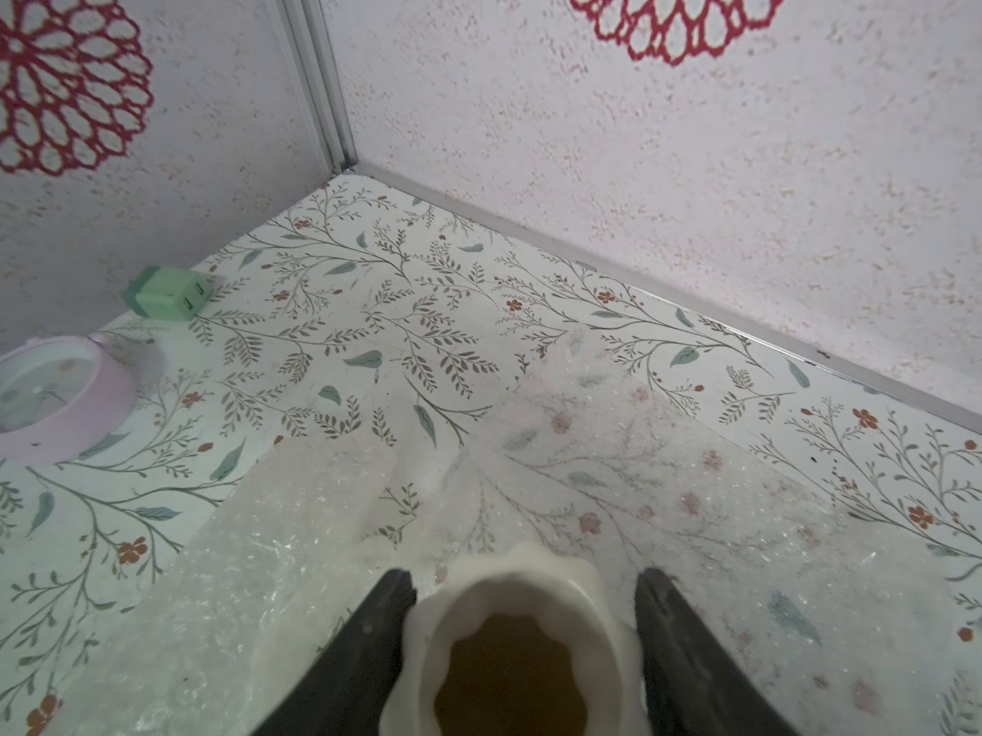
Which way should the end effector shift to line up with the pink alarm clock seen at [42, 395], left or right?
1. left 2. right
1
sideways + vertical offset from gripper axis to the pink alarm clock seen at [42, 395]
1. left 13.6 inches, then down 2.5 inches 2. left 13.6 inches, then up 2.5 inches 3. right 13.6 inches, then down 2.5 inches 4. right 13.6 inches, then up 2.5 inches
1
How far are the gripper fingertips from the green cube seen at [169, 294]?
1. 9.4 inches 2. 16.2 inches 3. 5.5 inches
2
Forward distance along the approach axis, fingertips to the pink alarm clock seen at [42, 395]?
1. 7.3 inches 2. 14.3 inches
1
